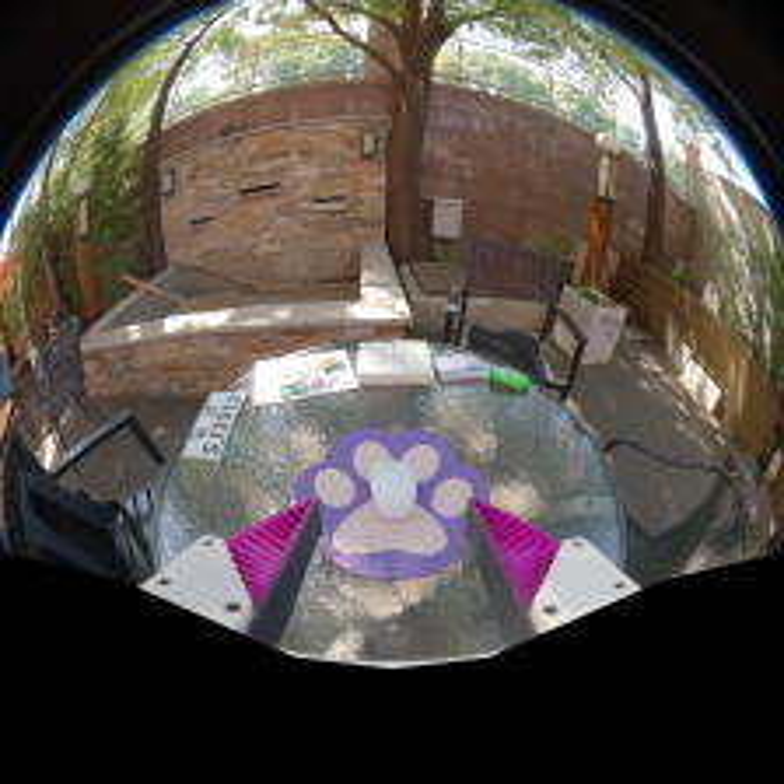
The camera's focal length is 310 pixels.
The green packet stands 2.2 centimeters high.
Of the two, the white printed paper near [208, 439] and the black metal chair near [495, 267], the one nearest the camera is the white printed paper.
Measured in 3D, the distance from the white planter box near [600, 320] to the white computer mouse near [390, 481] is 225.3 centimeters.
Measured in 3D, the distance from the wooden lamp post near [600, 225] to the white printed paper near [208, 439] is 297.6 centimeters.
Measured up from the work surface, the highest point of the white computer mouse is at 4.6 centimeters.
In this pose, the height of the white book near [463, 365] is 2.1 centimeters.
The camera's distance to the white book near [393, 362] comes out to 62.9 centimeters.
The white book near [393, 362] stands 3.1 centimeters high.
